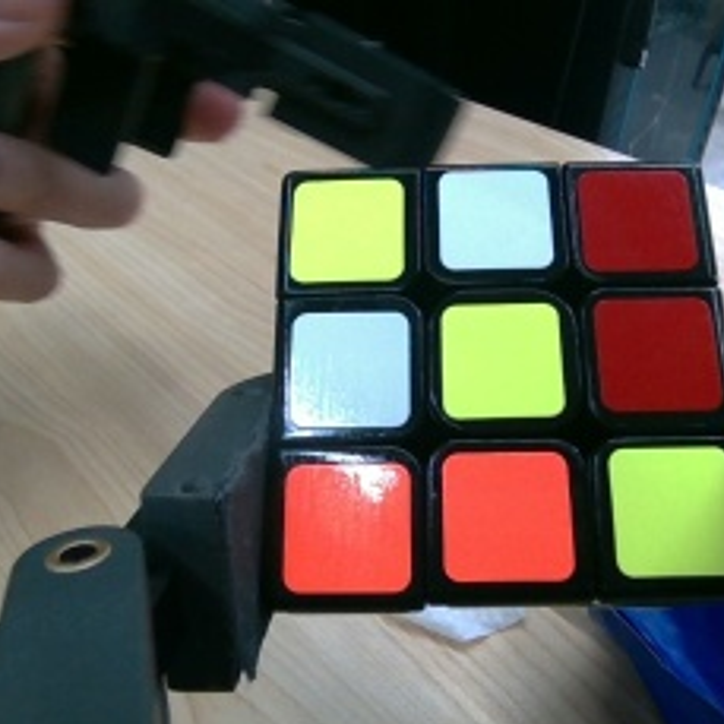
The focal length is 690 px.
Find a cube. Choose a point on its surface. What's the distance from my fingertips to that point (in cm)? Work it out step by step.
Where the fingertips would meet: pixel (488, 419), depth ≈ 11.2 cm
Cube: pixel (507, 380), depth ≈ 8.4 cm
Ahead = object depth − fingertip depth = 8.4 − 11.2 = -2.8 cm
Right of the fingertips ≈ 0.0 cm
Down from the fingertips ≈ -0.6 cm
Distance = √(ahead² + right² + down²) = √((-2.8)² + 0.0² + (-0.6)²) = 2.9 cm
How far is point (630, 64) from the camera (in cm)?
141.3
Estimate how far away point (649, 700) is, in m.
0.181
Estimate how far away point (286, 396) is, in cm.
8.6
